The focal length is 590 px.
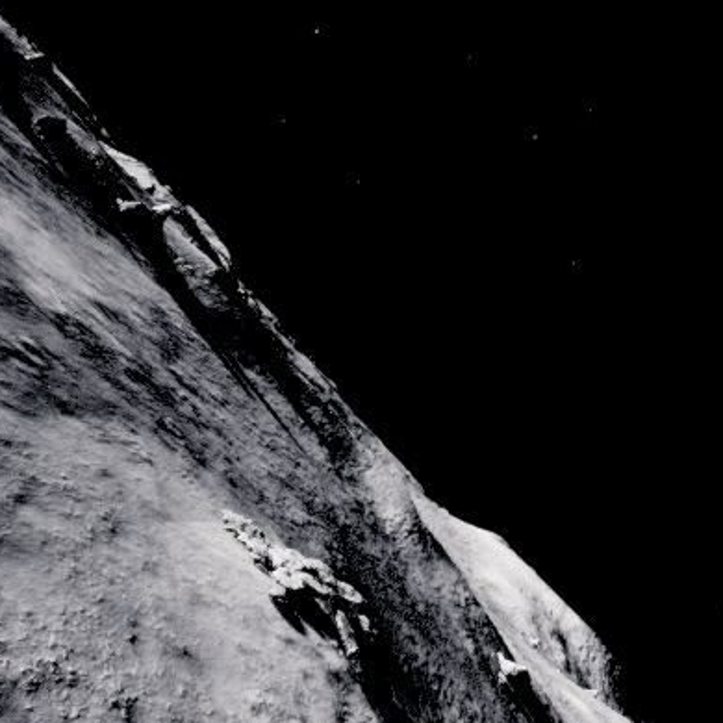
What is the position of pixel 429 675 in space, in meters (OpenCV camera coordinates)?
(4.28, 21.09, 41.53)

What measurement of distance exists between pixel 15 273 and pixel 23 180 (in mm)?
23254

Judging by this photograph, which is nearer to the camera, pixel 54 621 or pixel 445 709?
pixel 54 621

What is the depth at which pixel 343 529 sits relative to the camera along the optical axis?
46.7 metres

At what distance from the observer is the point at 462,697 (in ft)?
147

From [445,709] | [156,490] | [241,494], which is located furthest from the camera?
[445,709]

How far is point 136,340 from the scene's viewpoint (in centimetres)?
2920

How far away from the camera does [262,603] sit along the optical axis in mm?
14326

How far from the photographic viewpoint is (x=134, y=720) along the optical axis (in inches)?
317

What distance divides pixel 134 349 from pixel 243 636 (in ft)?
58.4

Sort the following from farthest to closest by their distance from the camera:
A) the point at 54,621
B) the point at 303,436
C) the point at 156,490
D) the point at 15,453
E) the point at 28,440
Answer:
the point at 303,436
the point at 156,490
the point at 28,440
the point at 15,453
the point at 54,621

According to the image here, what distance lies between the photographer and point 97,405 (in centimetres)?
1588

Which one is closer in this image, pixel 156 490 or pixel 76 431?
pixel 76 431

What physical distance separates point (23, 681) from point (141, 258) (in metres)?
48.8

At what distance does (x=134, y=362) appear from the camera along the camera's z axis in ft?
80.1

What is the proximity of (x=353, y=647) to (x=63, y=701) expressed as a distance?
9.74m

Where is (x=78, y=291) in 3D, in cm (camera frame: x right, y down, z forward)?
(-1268, -310, 2534)

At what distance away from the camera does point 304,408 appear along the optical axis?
70.5 meters

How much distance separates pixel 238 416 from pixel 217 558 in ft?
88.6

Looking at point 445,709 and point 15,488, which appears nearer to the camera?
point 15,488

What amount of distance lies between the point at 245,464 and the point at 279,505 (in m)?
3.08

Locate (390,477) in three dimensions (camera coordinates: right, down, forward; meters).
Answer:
(3.23, 14.71, 77.27)

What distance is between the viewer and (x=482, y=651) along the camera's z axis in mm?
60489
